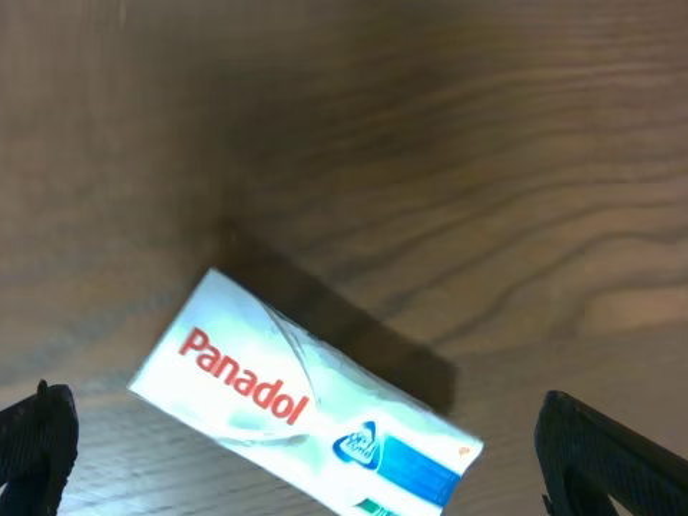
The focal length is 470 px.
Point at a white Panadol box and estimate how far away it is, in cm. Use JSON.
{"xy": [241, 374], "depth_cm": 15.8}
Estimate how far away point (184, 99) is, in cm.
19.0
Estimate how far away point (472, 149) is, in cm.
20.6
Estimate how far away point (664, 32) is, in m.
0.223
